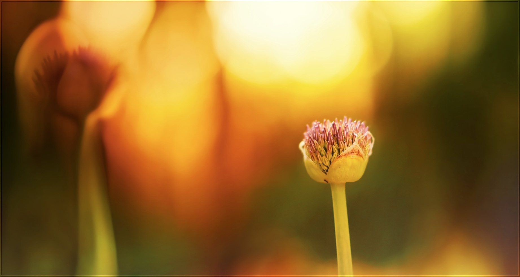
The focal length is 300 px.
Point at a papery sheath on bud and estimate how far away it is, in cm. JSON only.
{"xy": [336, 150], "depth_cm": 15.4}
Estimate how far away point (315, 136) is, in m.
0.158
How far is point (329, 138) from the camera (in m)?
0.155
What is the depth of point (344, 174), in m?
0.153
